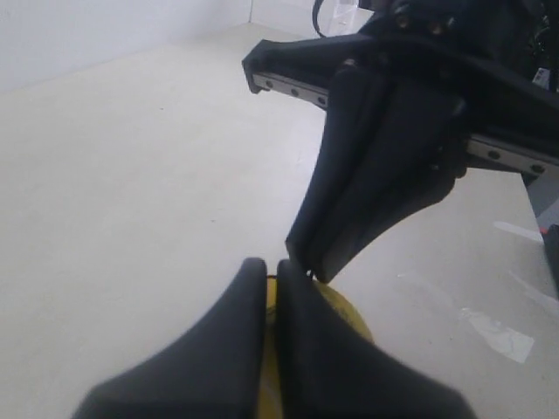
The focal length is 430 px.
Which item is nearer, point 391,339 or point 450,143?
point 450,143

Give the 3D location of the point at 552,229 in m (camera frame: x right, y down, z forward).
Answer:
(0.322, 0.046, 0.510)

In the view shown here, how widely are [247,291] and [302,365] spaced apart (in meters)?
0.03

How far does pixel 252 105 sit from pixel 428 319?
43.6 centimetres

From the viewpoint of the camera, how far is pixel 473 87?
0.511 feet

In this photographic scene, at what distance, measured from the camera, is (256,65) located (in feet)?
0.70

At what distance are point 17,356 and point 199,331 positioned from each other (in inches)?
10.00

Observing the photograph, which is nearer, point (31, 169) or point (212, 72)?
point (31, 169)

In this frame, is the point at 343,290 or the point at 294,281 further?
the point at 343,290

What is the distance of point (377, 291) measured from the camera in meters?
0.38

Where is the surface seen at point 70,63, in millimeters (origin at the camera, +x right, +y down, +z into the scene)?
(-305, -187, 639)

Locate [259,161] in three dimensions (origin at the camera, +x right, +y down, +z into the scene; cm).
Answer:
(-2.2, -3.6, 53.5)

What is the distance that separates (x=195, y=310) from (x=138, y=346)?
48 mm

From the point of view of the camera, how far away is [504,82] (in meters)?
0.15

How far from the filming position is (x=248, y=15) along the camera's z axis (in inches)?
45.91

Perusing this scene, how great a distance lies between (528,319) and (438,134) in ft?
1.05

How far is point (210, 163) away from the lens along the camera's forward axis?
19.97 inches

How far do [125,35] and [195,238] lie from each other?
49.1cm

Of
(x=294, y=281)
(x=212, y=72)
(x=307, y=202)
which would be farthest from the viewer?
(x=212, y=72)

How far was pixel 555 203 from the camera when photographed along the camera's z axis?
1192mm

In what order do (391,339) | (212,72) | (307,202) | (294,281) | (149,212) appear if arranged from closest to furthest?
(294,281) < (307,202) < (391,339) < (149,212) < (212,72)

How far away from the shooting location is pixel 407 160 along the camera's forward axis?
0.15 meters

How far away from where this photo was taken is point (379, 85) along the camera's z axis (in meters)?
0.16
